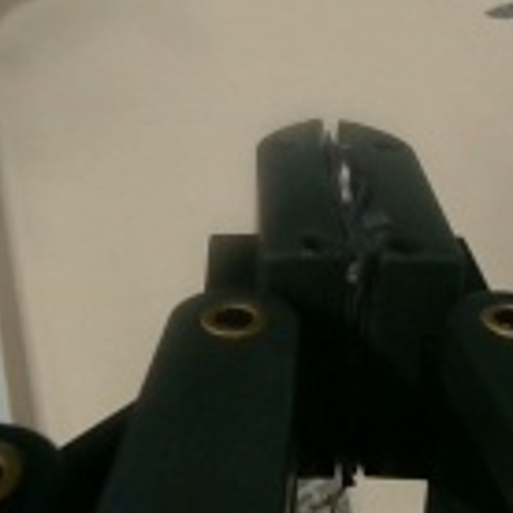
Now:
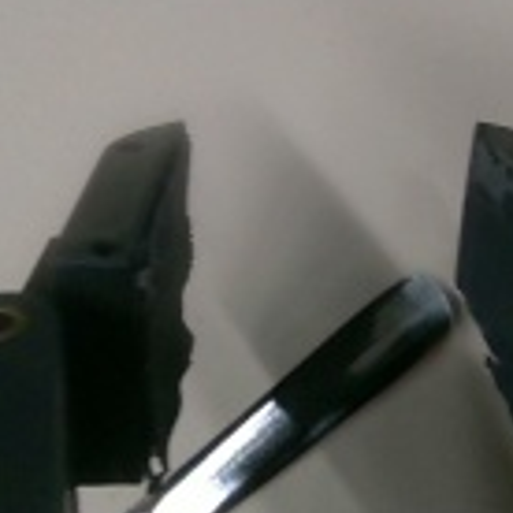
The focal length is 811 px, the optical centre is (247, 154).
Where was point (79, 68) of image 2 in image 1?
out of view
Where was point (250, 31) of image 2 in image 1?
out of view
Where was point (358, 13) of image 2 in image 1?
out of view
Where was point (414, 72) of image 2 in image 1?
out of view
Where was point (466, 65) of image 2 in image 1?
out of view
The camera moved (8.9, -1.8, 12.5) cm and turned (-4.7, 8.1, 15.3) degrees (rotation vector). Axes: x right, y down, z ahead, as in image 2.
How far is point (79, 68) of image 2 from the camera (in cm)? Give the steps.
In image 1: out of view, so can't triangulate
Depth by eye ≈ 14.9 cm
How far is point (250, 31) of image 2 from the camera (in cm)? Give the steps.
In image 1: out of view, so can't triangulate
Depth by eye ≈ 14.2 cm
